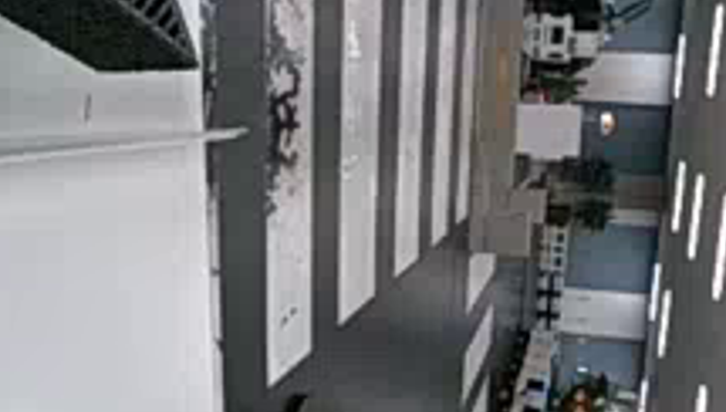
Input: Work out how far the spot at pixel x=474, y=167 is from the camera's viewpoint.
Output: About 6.61m.
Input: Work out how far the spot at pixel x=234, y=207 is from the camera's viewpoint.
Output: About 2.30m.
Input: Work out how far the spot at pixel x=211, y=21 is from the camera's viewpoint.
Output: About 2.09m.
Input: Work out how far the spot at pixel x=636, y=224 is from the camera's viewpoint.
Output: About 12.41m.
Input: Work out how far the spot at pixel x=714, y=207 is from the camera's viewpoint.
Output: About 8.58m.
